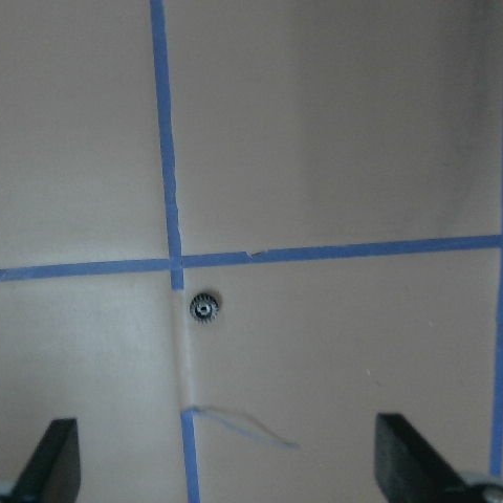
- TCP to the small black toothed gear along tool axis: 21.8 centimeters
